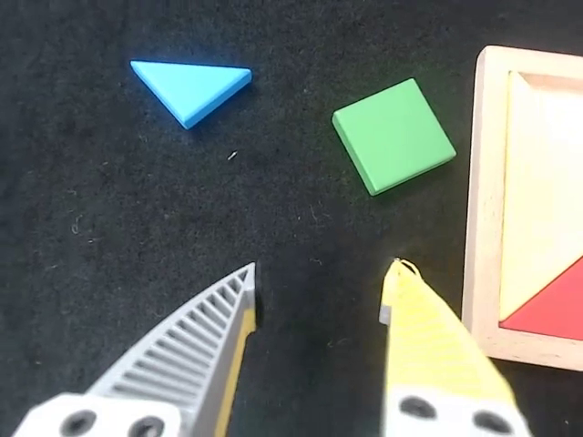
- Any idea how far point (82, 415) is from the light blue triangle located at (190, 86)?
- 4.8 in
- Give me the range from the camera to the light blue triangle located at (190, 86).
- 6.3 in
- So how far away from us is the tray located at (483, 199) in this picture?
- 6.1 in
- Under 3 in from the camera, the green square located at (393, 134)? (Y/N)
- N
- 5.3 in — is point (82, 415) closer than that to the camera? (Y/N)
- Y
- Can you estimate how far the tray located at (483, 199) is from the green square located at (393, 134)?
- 1.6 in
